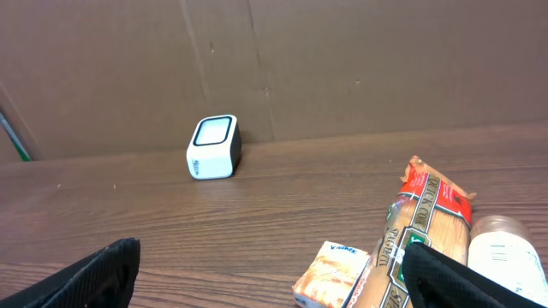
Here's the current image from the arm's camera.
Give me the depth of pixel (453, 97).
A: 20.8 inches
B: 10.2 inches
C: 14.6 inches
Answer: A
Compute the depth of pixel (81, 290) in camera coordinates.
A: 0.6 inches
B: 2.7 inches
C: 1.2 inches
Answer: B
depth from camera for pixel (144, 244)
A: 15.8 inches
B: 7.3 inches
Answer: A
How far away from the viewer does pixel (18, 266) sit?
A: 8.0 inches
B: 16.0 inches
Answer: B
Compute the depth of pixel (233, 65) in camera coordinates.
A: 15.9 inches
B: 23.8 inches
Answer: B
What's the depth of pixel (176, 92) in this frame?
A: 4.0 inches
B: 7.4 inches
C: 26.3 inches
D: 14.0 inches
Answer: C
